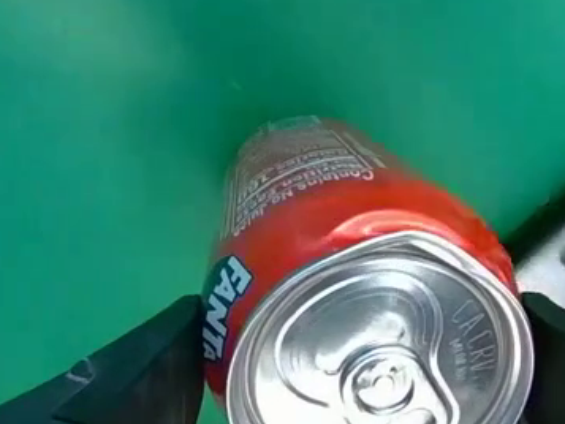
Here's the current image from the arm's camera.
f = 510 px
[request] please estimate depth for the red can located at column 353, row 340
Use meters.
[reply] around 0.091 meters
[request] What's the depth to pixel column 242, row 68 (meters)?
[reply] around 0.194 meters
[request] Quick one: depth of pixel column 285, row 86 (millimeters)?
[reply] around 197 millimeters
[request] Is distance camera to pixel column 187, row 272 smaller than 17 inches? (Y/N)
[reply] Y
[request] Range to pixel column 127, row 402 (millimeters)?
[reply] around 68 millimeters
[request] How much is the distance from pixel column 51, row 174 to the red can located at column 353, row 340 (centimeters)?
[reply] around 15.4 centimeters
